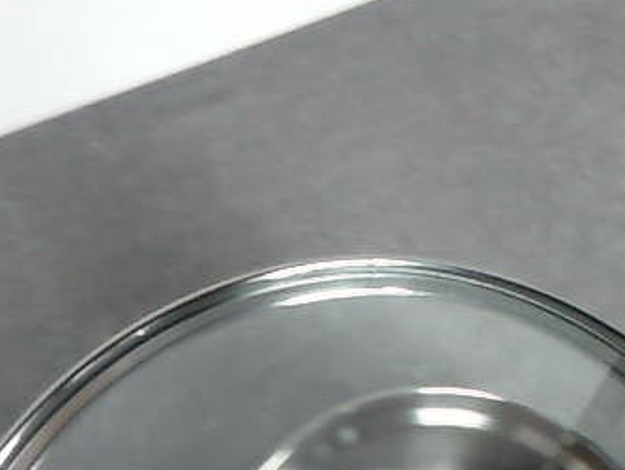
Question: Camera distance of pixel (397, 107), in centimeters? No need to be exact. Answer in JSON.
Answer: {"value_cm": 59}

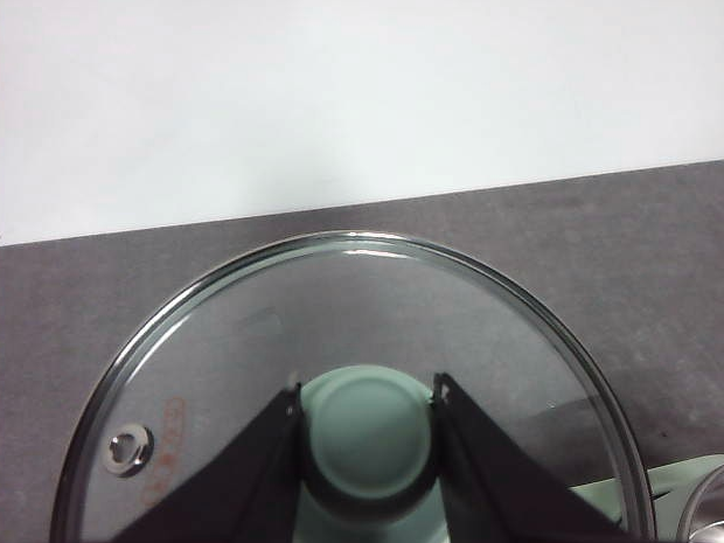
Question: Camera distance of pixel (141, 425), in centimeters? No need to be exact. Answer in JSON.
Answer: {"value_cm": 15}

